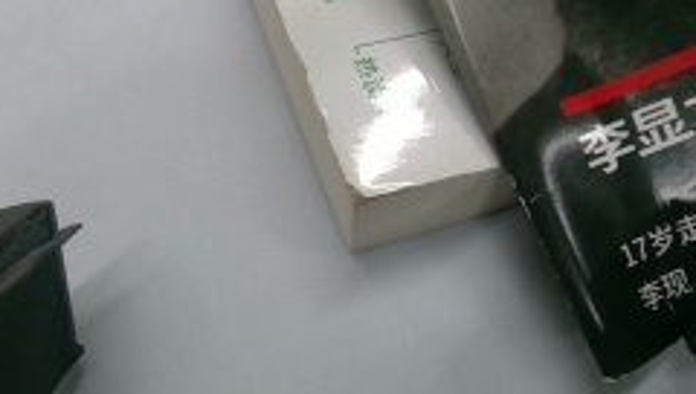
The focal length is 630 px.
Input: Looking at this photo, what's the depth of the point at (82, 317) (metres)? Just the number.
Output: 0.098
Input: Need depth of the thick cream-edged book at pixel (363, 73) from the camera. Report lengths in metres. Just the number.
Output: 0.103
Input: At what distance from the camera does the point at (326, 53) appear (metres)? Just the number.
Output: 0.104
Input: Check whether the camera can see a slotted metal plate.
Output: nope
